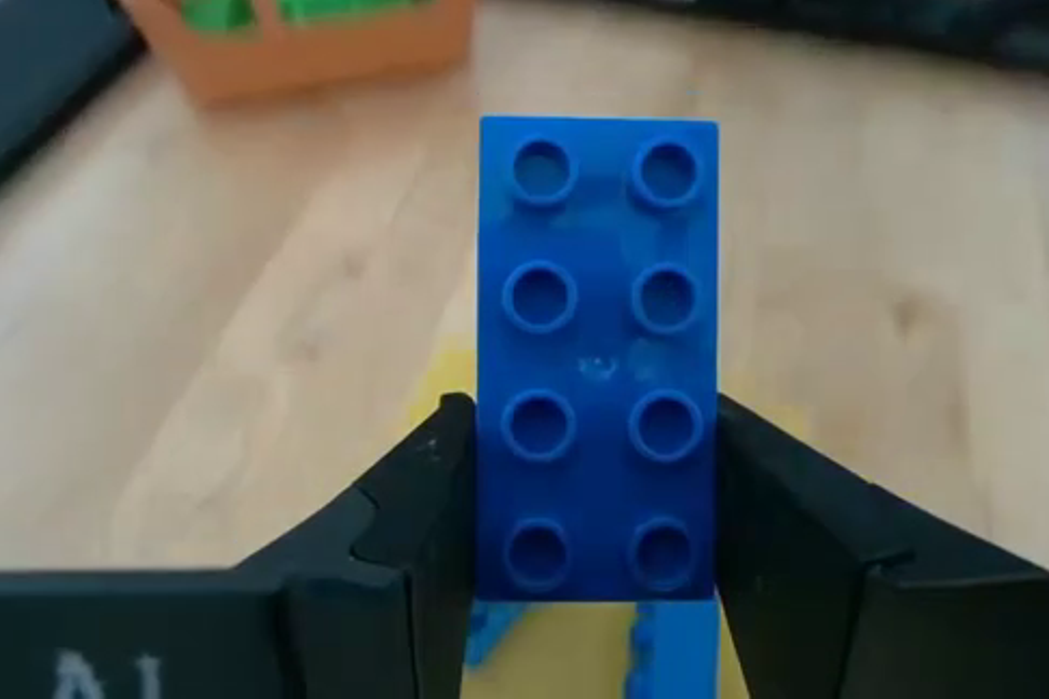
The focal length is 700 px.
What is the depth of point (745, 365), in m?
0.311
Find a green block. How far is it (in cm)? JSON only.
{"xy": [219, 11], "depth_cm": 41.6}
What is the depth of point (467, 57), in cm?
44.7
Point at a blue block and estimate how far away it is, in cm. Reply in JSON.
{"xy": [596, 184], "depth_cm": 9.6}
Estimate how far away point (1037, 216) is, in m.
0.367
